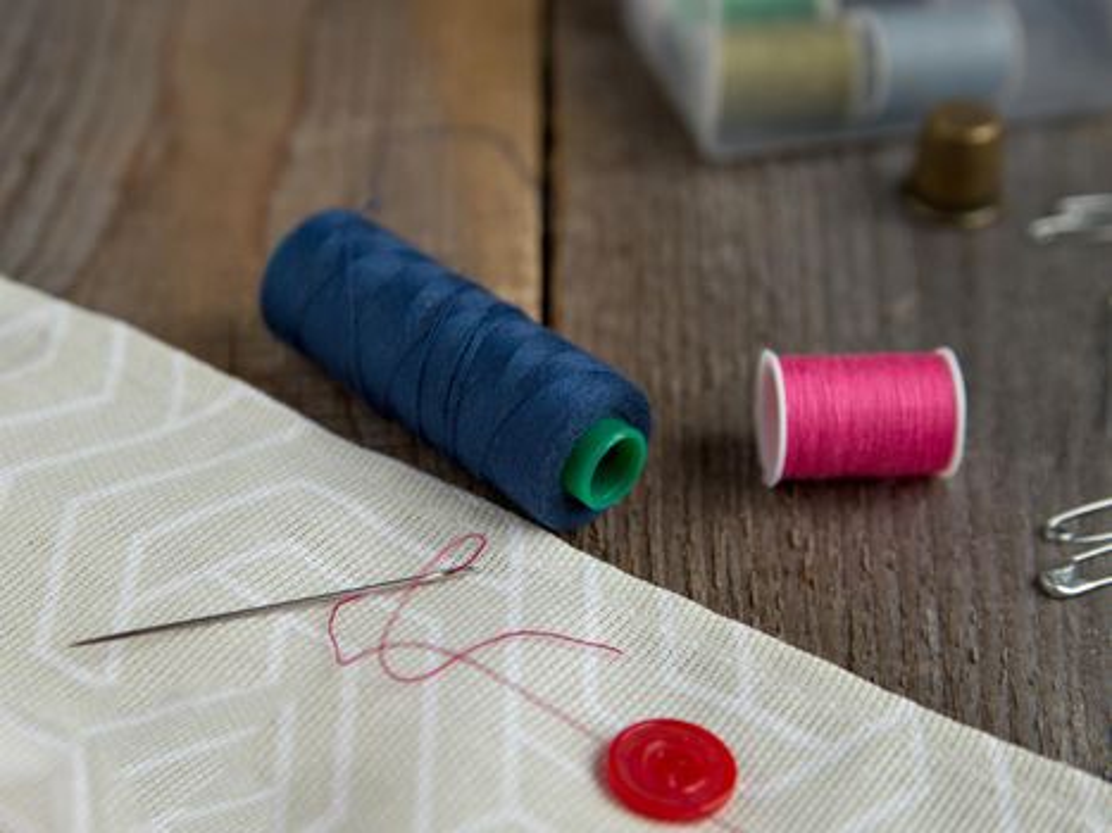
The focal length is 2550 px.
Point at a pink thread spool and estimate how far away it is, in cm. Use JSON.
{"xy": [860, 415], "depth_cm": 36.3}
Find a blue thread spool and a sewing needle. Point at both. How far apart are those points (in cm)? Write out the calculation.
Blue thread spool: pixel (458, 367), depth ≈ 36.1 cm
Sewing needle: pixel (275, 608), depth ≈ 34.0 cm
Offset across the image ≈ 4.0 cm
Depth offset = 36.1 - 34.0 = 2.1 cm
Distance = √(offset across the image² + depth offset²) = √(4.0² + 2.1²) = 4.5 cm
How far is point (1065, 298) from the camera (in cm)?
41.1
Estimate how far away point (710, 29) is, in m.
0.443
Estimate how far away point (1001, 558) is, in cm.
35.9
